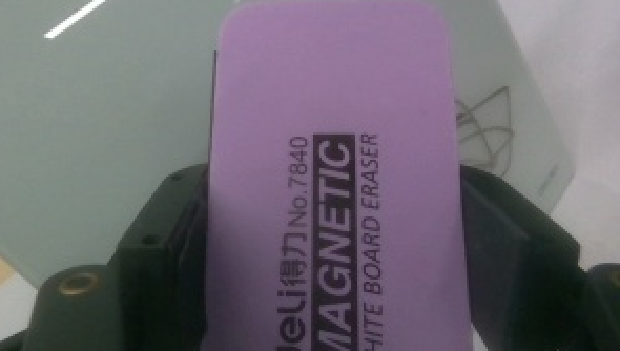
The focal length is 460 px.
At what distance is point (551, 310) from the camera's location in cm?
7.2

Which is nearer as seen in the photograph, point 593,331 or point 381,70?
point 593,331

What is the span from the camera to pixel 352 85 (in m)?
0.089

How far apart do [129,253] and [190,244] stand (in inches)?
0.43

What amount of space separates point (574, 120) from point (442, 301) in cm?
24.4

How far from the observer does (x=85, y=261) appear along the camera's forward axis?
11.9 cm

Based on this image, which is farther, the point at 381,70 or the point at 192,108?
the point at 192,108

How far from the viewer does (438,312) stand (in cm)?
8.4

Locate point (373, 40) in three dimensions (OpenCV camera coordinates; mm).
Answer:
(12, -27, 90)

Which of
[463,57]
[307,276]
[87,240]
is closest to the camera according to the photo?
[307,276]

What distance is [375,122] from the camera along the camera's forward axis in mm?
88

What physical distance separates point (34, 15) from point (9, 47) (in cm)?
1.1

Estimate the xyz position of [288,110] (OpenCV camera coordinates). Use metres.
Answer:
(-0.004, -0.013, 0.089)

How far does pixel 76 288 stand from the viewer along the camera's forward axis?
0.064 m

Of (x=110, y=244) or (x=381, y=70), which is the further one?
(x=110, y=244)

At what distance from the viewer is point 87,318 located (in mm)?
59

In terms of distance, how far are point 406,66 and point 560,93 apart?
25.6cm

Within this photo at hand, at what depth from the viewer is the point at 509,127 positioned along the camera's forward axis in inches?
8.69

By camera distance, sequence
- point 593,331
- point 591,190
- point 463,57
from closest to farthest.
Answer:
1. point 593,331
2. point 463,57
3. point 591,190

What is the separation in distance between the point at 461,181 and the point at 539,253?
0.022 meters

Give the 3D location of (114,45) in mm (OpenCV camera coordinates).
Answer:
(-55, -36, 124)

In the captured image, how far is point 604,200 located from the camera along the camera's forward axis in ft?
0.780
